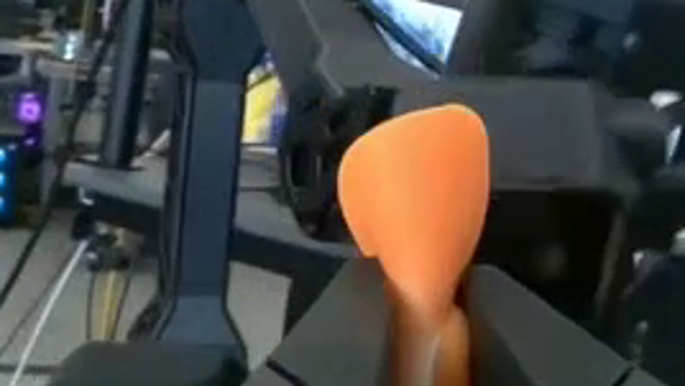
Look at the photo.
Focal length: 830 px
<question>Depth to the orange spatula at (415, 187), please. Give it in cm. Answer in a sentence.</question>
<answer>The estimated depth of the orange spatula at (415, 187) from the camera is 10.4 cm.</answer>
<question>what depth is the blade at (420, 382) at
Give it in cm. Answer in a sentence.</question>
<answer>The image puts the blade at (420, 382) at a depth of 9.5 cm.</answer>
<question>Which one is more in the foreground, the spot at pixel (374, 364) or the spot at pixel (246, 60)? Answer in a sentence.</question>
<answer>Checking the spot at pixel (374, 364) against the spot at pixel (246, 60), the one with less depth is the spot at pixel (374, 364).</answer>
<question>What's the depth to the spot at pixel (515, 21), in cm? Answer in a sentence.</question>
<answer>Looking through the camera, the spot at pixel (515, 21) is about 22.0 cm away.</answer>
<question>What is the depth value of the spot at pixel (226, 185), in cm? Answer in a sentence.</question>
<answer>By my estimate, the spot at pixel (226, 185) is 51.6 cm from the camera.</answer>
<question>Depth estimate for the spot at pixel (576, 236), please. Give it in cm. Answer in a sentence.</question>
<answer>The camera is separated from the spot at pixel (576, 236) by 16.5 cm.</answer>
